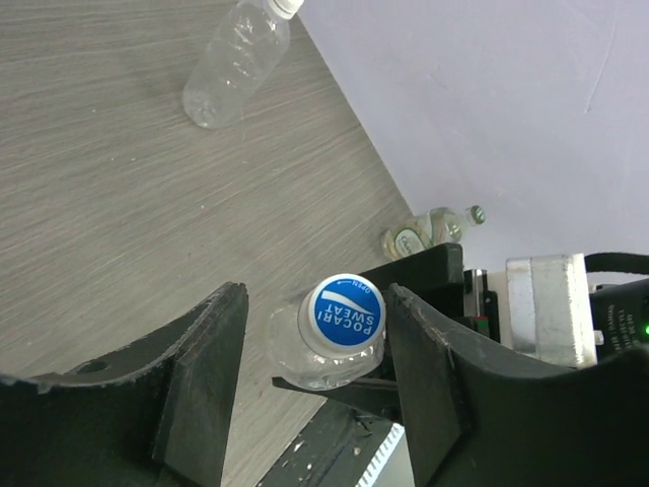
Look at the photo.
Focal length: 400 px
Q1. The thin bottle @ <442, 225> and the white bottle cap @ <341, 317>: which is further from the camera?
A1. The thin bottle

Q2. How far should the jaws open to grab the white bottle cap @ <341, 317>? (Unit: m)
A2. About 0.033 m

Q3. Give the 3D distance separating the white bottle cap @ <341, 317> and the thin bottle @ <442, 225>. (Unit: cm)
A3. About 47.4 cm

